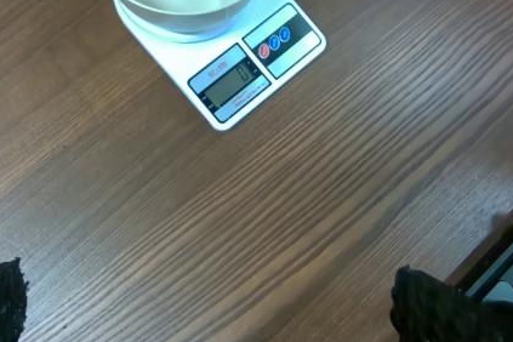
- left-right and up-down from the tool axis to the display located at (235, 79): right by 1.9 centimeters, down by 4.1 centimeters
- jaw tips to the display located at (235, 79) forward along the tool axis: 31.2 centimeters
